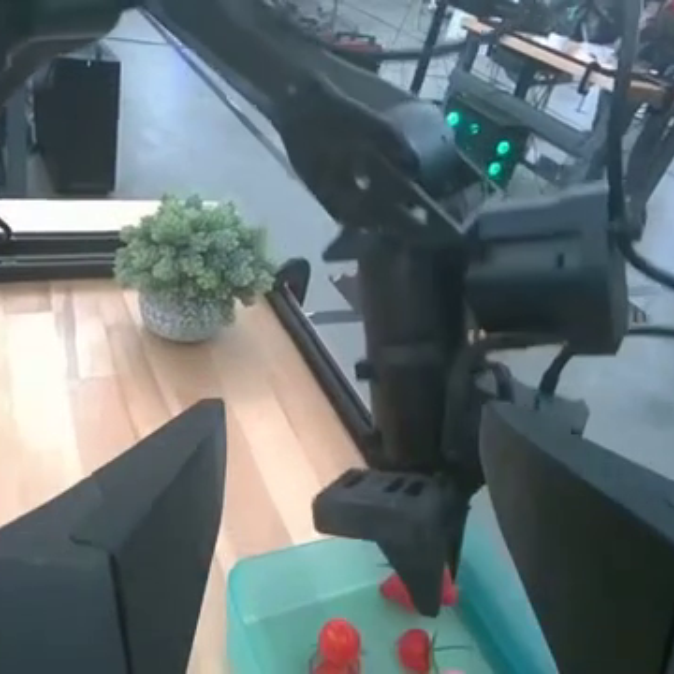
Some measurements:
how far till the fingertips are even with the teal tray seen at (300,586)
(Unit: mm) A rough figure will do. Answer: 228
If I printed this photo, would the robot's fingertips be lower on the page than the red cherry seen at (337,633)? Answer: no
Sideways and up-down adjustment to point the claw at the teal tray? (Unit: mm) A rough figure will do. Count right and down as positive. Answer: [0, 248]
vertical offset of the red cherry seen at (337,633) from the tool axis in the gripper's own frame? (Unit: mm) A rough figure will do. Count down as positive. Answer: 240
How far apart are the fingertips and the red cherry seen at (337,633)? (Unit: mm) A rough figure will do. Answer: 302
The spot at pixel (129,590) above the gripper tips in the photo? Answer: no
